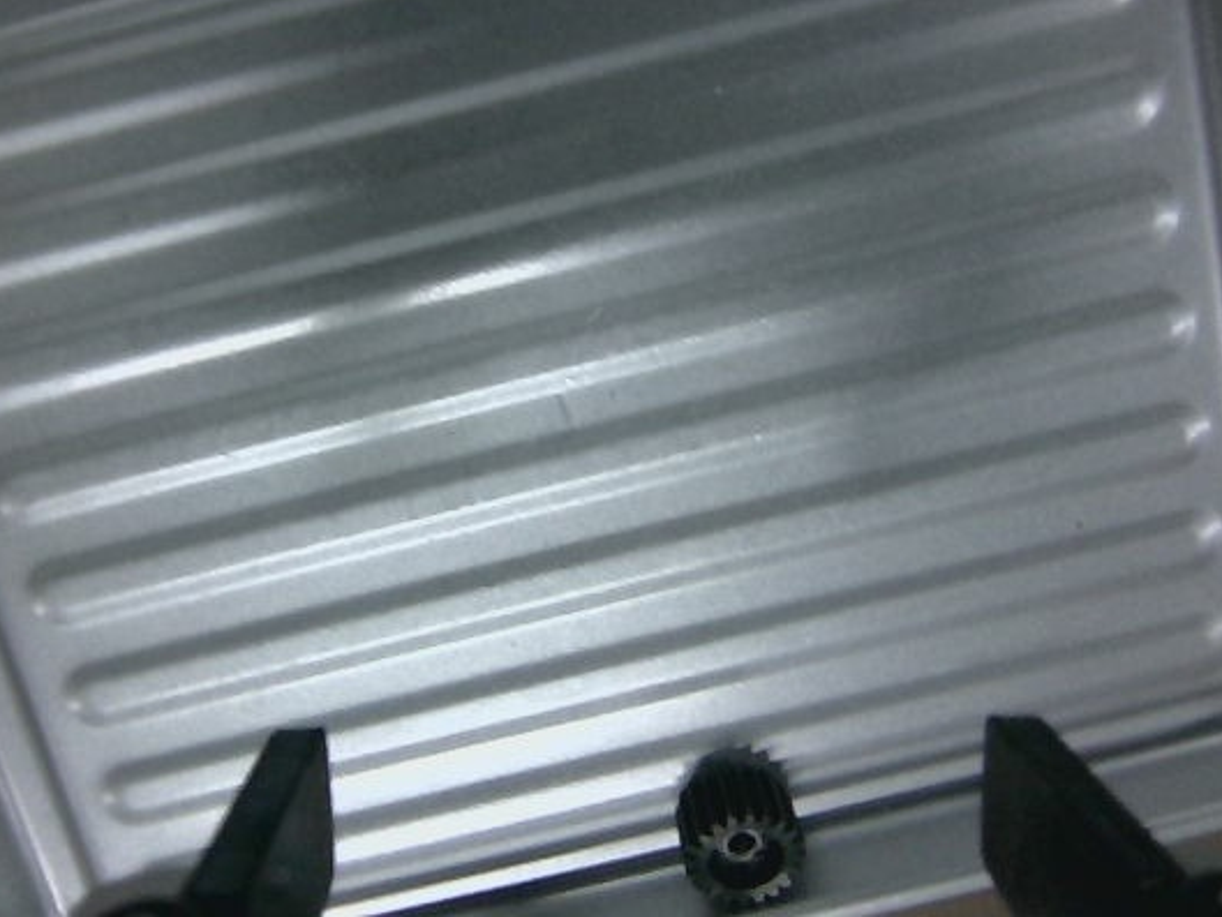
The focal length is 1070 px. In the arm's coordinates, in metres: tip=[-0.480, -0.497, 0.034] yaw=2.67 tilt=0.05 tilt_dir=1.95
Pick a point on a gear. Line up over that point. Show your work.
Gear: pixel (742, 841)
Spot straight below the gripper: (627, 648)
Offset right in the picture ≈ 0.020 m
Offset up in the picture ≈ -0.038 m
Picture right, in the arm's axes = (cos(yaw), sin(yaw)) = (cos(2.67), sin(2.67)) = (-0.891, 0.454)
Picture up, in the arm's axes = (-sin(yaw), cos(yaw)) = (-0.454, -0.891)
Move = offset right × picture right + offset up × picture up = 0.020 × (-0.891, 0.454) + (-0.038) × (-0.454, -0.891) = (-0.001, 0.043) m
New position = tip + move = (-0.480, -0.497) + (-0.001, 0.043) = (-0.481, -0.454) m
Distance to move = √((-0.001)² + 0.043²) = 0.043 m
Lined up already (within 0.02 m)? 0.043 ≥ 0.02, so no
